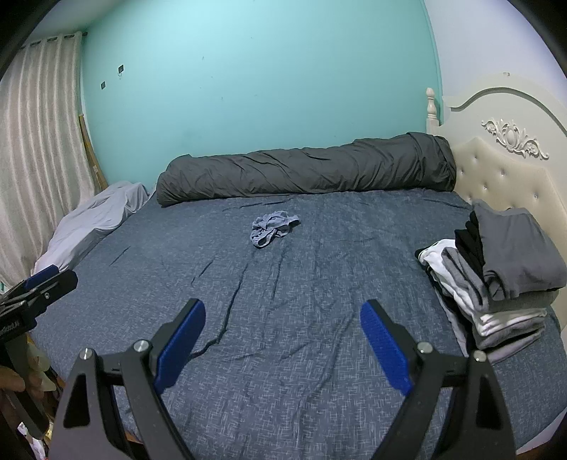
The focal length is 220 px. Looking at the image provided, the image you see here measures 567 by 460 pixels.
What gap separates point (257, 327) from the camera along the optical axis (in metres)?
0.49

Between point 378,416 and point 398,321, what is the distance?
22.9cm

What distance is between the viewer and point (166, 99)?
1135mm

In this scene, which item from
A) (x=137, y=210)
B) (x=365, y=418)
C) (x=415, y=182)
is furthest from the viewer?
(x=137, y=210)

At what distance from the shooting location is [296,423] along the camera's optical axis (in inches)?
11.23

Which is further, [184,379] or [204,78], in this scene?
[204,78]

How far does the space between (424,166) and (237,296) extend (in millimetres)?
983

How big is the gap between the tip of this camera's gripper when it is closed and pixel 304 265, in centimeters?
52.3

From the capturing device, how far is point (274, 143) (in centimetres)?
122.6

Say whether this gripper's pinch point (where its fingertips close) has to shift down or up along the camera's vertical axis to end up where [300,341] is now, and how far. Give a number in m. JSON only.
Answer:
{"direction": "down", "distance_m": 0.180}

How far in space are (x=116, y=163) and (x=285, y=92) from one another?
1.59 metres

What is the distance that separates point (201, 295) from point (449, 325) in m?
0.66

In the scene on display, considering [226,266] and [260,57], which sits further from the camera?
[260,57]

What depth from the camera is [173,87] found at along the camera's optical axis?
3.540ft

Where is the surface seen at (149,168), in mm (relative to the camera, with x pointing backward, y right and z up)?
(-1452, -1075, 591)

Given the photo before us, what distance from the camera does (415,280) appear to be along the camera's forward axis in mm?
516

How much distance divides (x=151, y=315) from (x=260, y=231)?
0.48 m

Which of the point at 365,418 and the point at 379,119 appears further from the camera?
the point at 379,119

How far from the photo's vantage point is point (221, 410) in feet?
1.04

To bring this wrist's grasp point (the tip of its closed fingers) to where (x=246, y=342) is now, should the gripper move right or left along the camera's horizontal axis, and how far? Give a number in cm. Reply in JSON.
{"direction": "left", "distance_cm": 8.2}

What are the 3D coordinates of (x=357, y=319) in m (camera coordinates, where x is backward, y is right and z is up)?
(-0.458, 0.171, -0.178)

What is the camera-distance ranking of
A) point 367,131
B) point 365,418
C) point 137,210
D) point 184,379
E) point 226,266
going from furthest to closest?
point 137,210 > point 367,131 > point 226,266 > point 184,379 > point 365,418

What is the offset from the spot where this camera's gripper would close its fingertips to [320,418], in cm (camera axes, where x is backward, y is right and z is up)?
(-15.8, 6.6, -27.4)

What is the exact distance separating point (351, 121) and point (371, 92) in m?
0.23

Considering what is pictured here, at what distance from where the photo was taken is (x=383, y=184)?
0.96 meters

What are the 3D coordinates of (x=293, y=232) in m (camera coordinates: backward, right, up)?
(-0.802, 0.041, 0.033)

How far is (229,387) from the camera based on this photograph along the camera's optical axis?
359 millimetres
